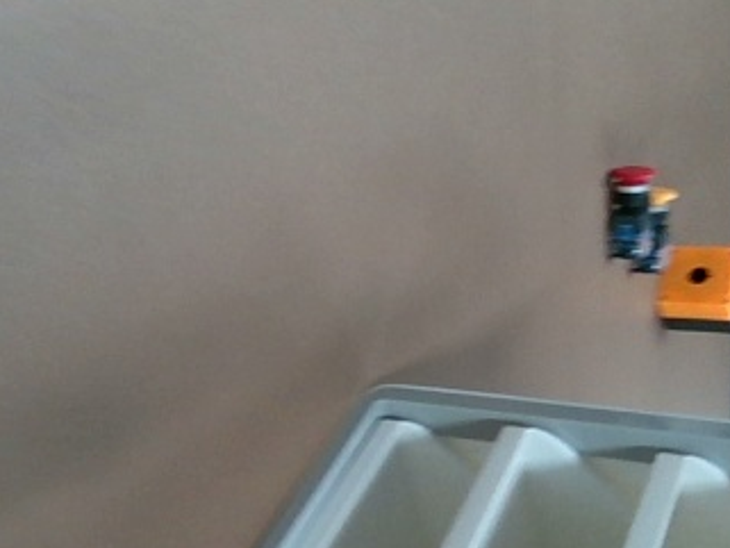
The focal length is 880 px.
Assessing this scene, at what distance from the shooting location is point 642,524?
0.332 meters

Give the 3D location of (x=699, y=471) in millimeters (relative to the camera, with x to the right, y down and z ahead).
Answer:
(136, 81, 355)

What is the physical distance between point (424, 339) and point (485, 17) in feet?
0.674

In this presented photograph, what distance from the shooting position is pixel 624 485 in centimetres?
38.6

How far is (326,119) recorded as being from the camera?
0.408m

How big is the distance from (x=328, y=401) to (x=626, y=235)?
454 millimetres

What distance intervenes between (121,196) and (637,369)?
2.339 feet

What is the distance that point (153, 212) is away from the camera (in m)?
0.316

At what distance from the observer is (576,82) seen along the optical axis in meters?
0.703

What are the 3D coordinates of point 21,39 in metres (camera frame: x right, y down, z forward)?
(-0.103, -0.070, 0.268)

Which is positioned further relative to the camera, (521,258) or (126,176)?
(521,258)

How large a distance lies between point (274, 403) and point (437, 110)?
20.7 cm

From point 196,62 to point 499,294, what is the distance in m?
0.309

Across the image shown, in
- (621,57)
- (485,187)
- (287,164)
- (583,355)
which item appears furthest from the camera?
(621,57)

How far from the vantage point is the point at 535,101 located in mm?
629

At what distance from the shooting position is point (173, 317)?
0.326 meters

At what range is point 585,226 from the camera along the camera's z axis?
0.736 m

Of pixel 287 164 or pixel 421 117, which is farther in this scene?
pixel 421 117

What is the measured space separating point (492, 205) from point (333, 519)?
262 mm

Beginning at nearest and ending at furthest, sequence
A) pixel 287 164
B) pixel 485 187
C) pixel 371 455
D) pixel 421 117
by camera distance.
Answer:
pixel 287 164, pixel 371 455, pixel 421 117, pixel 485 187

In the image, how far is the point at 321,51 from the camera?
403 mm

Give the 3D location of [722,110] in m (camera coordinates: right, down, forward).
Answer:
(0.482, -0.219, 1.220)

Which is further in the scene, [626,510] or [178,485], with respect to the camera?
[626,510]
